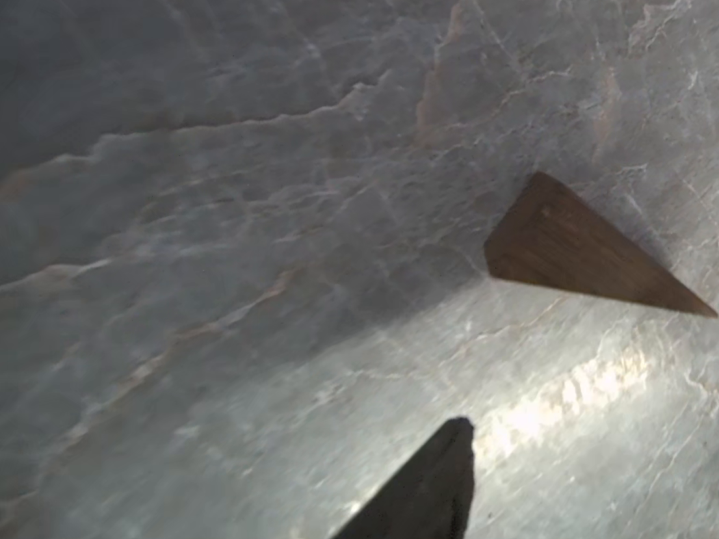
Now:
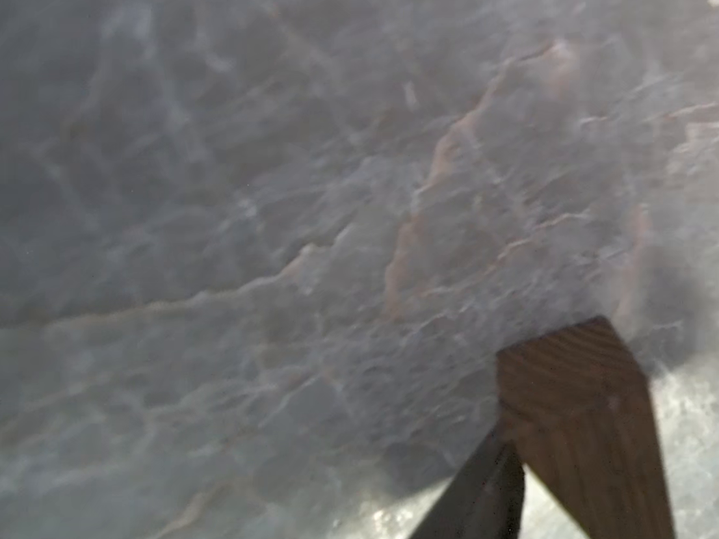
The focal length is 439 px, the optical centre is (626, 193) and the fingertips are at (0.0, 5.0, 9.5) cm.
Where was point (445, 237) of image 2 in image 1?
[460, 84]
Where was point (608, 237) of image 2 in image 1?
[585, 92]
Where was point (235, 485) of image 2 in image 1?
[310, 267]
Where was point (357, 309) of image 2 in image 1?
[396, 135]
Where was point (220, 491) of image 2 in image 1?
[299, 270]
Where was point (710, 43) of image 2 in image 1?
out of view
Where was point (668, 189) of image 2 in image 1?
[630, 57]
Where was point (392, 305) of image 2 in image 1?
[423, 135]
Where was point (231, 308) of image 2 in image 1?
[304, 128]
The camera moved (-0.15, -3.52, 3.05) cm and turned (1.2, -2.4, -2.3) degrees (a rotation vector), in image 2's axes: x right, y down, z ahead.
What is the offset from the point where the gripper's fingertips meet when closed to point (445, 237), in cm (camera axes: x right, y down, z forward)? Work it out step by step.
In image 1: (460, 84)
Lens distortion: small
Corrected for the turn = (460, 84) rotated by (-1.2, 2.4, 2.3) degrees = (486, 89)
Parallax in y = 89 - 237 = -148 px
Pixels from centre = 89 - 193 = -104 px
Depth = (focal length * move down - pixels from centre * move ahead) / parallax = (439 * (-3.52) - (-104) * 3.05) / (-148) = (-1545.28 - (-317.2)) / (-148) = -1228.08 / (-148) = 8.3 cm
Right of the camera = (x - centre x) * depth / focal length = (445 - 626) * 8.3 / 439 = -3.4 cm
Down from the camera = (y - centre y) * depth / focal length = (237 - 193) * 8.3 / 439 = 0.8 cm
Offset = (right, down, depth) - fingertips = (-3.4, 0.8, 8.3) - (0.0, 5.0, 9.5) = (-3.4, -4.2, -1.2) cm
Would the fingertips close on that exact spot? no
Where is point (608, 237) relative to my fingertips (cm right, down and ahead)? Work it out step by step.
In image 1: (585, 92)
Lens distortion: small
Corrected for the turn = (585, 92) rotated by (-1.2, 2.4, 2.3) degrees = (607, 101)
Parallax in y = 101 - 237 = -136 px
Pixels from centre = 101 - 193 = -92 px
Depth = (focal length * move down - pixels from centre * move ahead) / parallax = (439 * (-3.52) - (-92) * 3.05) / (-136) = (-1545.28 - (-280.6)) / (-136) = -1264.68 / (-136) = 9.3 cm
Right of the camera = (x - centre x) * depth / focal length = (608 - 626) * 9.3 / 439 = -0.4 cm
Down from the camera = (y - centre y) * depth / focal length = (237 - 193) * 9.3 / 439 = 0.9 cm
Offset = (right, down, depth) - fingertips = (-0.4, 0.9, 9.3) - (0.0, 5.0, 9.5) = (-0.4, -4.1, -0.2) cm
Would the fingertips close on that exact spot? no
